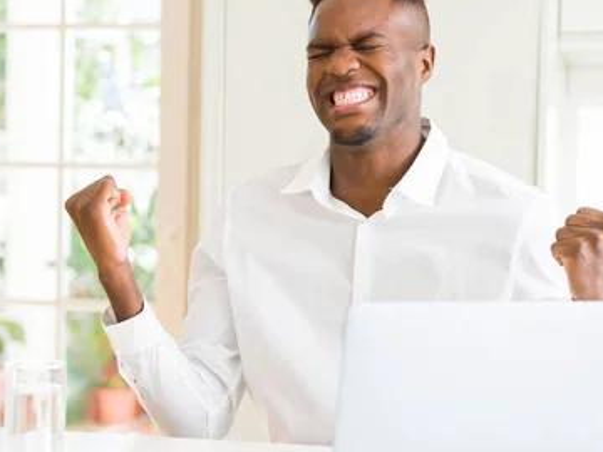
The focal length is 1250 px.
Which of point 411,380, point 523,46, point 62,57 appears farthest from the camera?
point 62,57

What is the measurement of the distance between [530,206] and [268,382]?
1.77 feet

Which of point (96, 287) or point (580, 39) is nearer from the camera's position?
point (580, 39)

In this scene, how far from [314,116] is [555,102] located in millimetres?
602

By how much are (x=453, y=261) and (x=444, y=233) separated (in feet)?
0.17

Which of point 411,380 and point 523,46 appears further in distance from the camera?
point 523,46

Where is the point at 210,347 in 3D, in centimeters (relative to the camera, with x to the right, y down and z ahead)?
(-16, 21, 217)

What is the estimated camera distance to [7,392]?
4.39ft

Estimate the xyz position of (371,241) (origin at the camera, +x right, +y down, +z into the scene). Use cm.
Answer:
(12, 3, 216)

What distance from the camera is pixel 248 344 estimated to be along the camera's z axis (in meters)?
2.16

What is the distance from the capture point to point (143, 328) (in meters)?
1.92

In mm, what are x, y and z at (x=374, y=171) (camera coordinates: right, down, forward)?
(130, -97, 2236)

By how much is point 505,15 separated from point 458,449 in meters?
1.79

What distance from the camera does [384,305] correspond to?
1252 mm

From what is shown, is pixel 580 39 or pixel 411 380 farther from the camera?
pixel 580 39

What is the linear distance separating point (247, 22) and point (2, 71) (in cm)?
91

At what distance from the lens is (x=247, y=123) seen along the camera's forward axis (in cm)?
306

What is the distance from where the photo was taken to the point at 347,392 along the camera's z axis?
1.24m

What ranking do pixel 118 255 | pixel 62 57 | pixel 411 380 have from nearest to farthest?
pixel 411 380
pixel 118 255
pixel 62 57

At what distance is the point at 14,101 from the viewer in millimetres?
3558

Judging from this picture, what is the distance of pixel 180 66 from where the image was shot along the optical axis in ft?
10.4

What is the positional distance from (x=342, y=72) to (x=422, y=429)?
38.5 inches

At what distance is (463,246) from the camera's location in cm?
215
